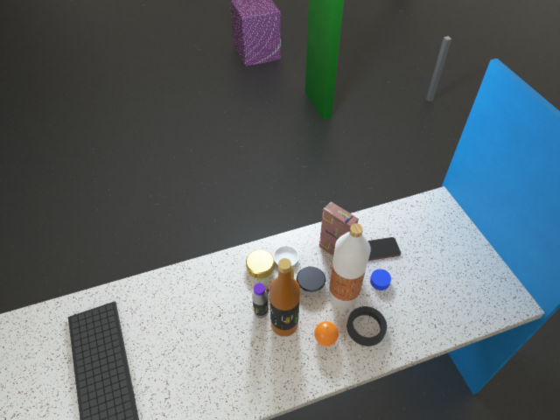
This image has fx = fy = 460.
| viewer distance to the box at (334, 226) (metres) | 1.3 |
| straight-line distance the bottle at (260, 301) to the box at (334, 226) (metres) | 0.3 |
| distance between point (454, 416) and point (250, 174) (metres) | 1.5 |
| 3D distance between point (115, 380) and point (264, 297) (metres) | 0.4 |
